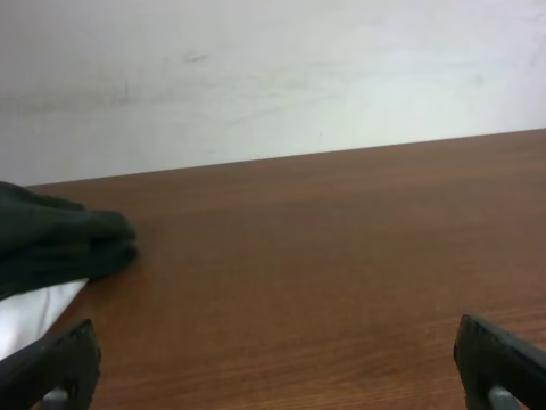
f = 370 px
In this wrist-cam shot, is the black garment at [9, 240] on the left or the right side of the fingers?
left
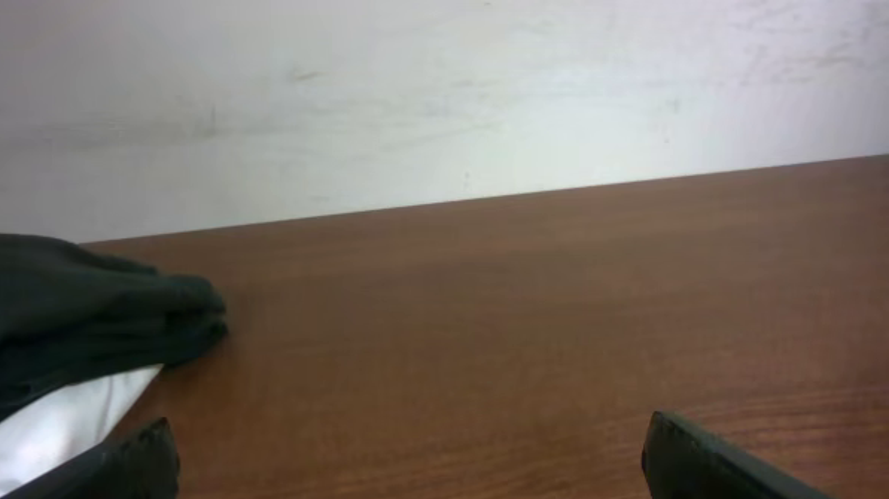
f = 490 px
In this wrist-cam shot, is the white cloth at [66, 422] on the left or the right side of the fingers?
left
